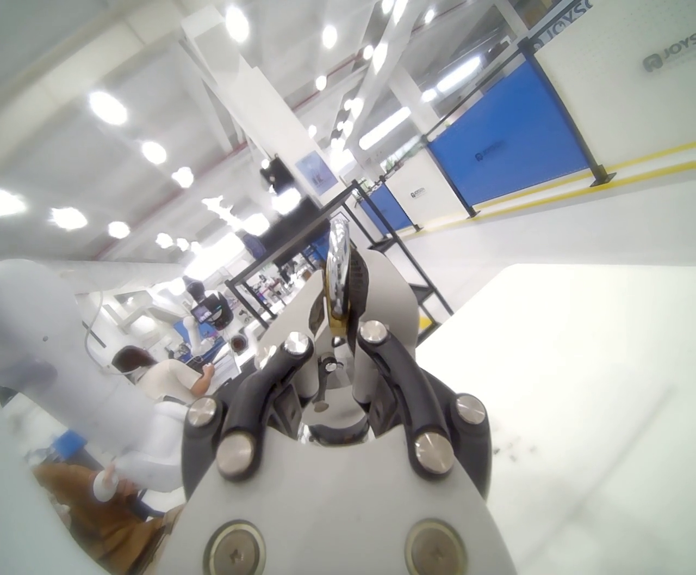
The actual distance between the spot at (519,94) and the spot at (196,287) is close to 3.26 m.
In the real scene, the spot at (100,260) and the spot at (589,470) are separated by 6.55 m, point to point.
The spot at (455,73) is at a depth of 4.88 m.
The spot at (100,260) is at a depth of 4.70 m.
